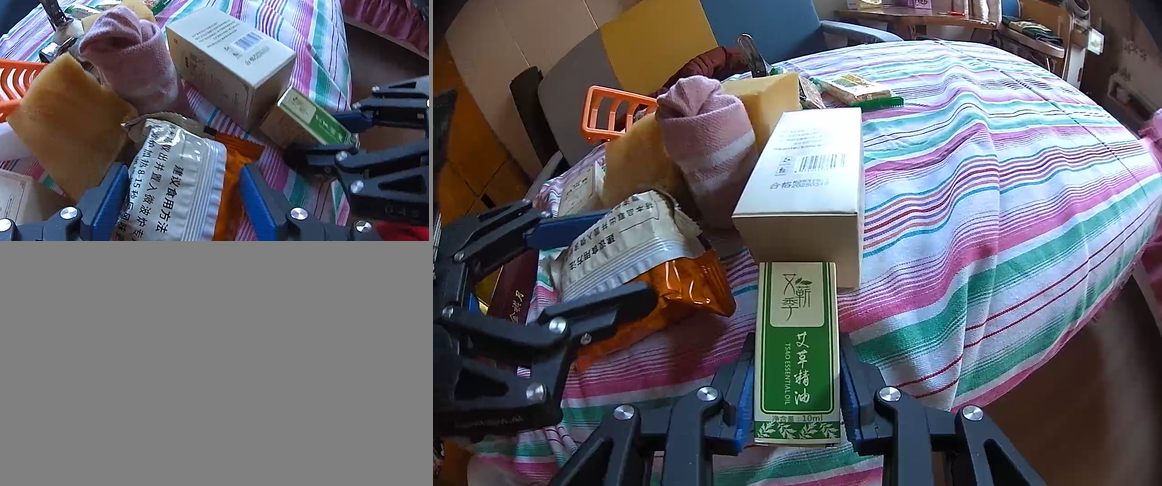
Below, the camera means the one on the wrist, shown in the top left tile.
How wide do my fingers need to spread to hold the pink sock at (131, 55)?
45 mm

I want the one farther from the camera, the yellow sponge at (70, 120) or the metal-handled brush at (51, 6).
The metal-handled brush

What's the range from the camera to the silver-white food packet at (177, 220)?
95 mm

